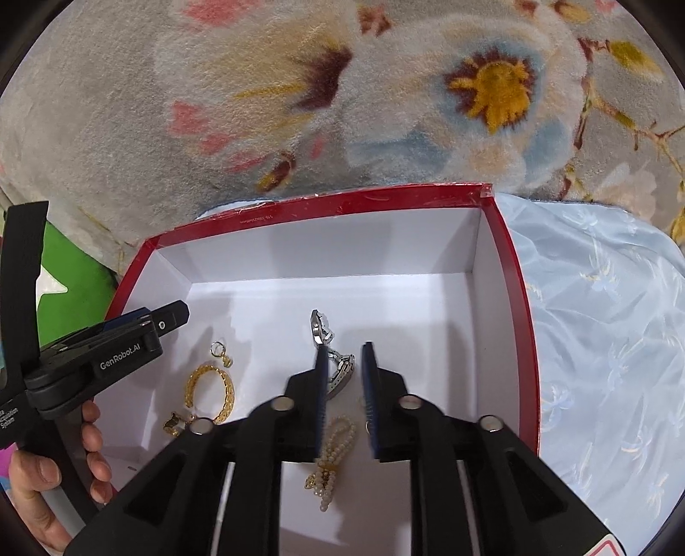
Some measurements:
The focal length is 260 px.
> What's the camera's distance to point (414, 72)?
5.1 inches
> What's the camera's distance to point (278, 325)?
9.0 inches
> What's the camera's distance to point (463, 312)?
7.3 inches
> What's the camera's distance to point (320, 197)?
6.4 inches
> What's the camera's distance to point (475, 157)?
7.1 inches
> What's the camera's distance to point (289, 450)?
2.6 inches
